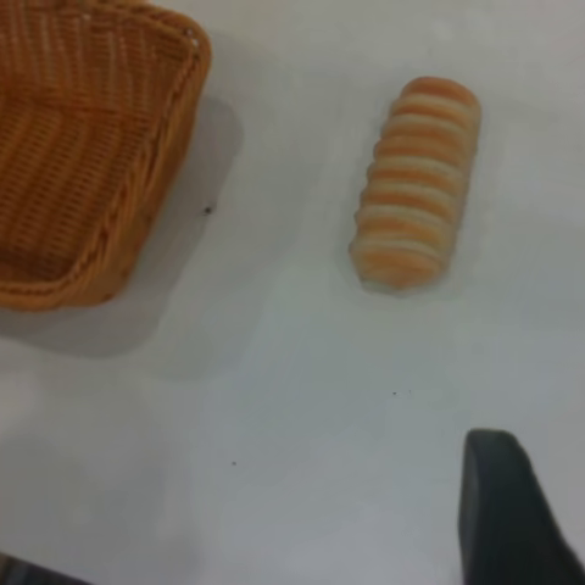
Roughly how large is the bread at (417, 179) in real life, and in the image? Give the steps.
Actual size ≈ 14.2 cm
Edge pixels: (390, 289), (443, 78)
Size in the image = sqrt((443 - 390)^2 + (289 - 78)^2) = 218 px
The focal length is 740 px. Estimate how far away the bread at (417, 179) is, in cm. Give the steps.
Depth = focal length * actual size / size in the image = 740 * 14.2 / 218 = 48.2 cm
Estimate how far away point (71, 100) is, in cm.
53.4
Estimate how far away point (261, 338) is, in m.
0.469
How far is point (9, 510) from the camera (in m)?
0.447
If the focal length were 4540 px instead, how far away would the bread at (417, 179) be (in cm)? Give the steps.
Depth = focal length * actual size / size in the image = 4540 * 14.2 / 218 = 295.7 cm
